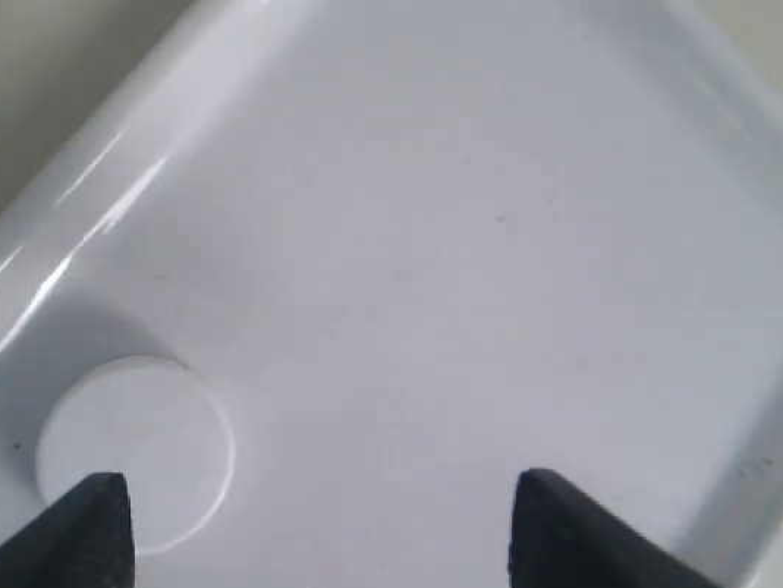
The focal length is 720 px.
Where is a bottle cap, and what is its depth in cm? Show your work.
Location: (135, 456)
Opposite edges: (58, 402), (225, 497)
Size in the image = sqrt((225 - 58)^2 + (497 - 402)^2) = 192 px
Actual size ≈ 4.0 cm
Distance = focal length * actual size / size in the image = 720 * 4.0 / 192 = 15.0 cm
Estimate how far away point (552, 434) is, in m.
0.181
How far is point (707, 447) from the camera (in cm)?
19.1
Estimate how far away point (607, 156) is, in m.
0.183
